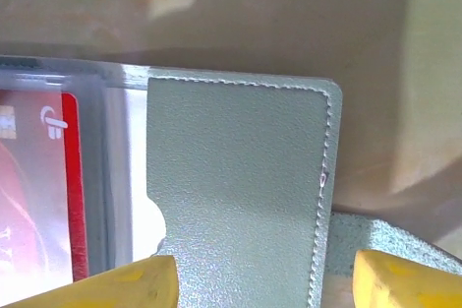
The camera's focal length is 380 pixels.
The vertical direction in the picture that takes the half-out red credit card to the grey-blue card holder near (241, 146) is up.
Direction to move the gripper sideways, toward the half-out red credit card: left.
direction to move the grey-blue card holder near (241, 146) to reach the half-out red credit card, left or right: left
